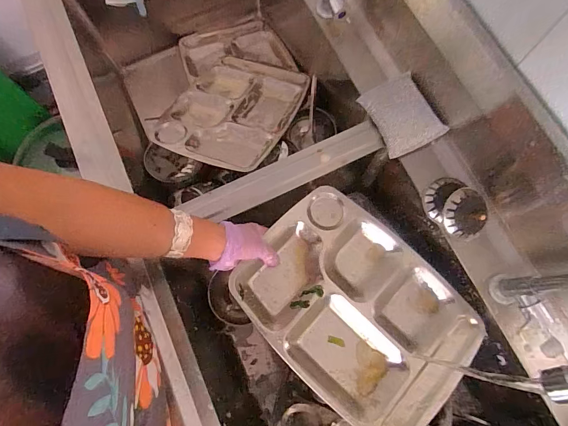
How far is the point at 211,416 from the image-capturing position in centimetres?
45.6

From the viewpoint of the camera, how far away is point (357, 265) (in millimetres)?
544

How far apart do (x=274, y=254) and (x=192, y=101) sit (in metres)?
0.413

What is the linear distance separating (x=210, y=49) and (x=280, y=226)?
1.843 feet

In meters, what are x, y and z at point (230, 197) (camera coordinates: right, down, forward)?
(-0.084, -0.024, 0.532)

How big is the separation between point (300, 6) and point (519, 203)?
67.4 centimetres

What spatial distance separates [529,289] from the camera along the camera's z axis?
0.434m

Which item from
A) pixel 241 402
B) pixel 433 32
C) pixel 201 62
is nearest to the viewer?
pixel 433 32

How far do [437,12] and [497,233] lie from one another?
1.068 ft

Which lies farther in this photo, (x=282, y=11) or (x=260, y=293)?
(x=282, y=11)

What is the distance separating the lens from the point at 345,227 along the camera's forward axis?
1.791 feet

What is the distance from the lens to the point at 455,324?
512 mm

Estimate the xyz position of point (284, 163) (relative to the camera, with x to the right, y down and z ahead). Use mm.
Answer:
(0, -79, 541)

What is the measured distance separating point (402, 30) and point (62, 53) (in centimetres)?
63.3

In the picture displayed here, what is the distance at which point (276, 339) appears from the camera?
48.2 centimetres

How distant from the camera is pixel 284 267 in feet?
1.761

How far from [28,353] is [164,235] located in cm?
21.8

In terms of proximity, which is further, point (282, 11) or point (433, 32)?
point (282, 11)

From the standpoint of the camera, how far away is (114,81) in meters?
0.842

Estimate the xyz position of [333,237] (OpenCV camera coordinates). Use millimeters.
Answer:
(78, 40, 543)

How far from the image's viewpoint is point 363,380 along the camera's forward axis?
0.490 meters

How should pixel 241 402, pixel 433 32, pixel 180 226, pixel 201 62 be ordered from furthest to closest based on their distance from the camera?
pixel 201 62
pixel 241 402
pixel 433 32
pixel 180 226

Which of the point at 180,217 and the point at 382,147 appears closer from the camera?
the point at 180,217
